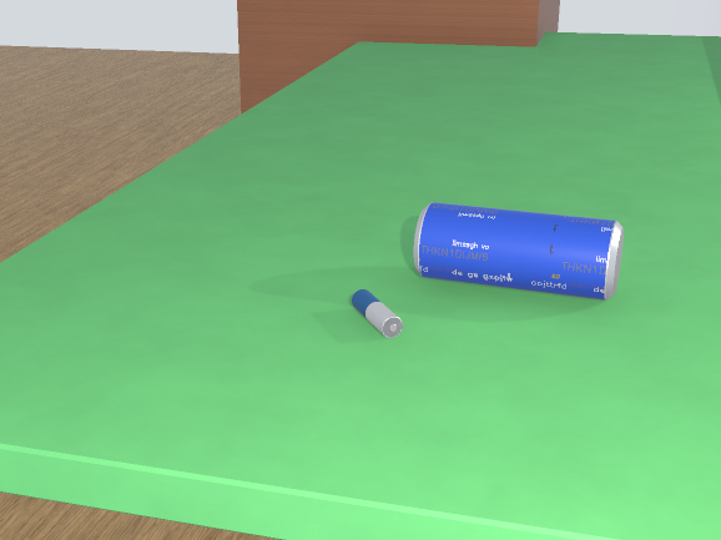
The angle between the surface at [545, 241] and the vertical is 37 deg.
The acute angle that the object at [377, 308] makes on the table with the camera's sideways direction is 67 deg.
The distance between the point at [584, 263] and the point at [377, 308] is 139 mm.
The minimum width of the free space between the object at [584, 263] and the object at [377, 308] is 50 mm.
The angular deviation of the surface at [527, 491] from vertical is 90 deg.
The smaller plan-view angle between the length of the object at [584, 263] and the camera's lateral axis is 19 deg.
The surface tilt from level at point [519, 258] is 83 deg.
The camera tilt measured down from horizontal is 21 deg.
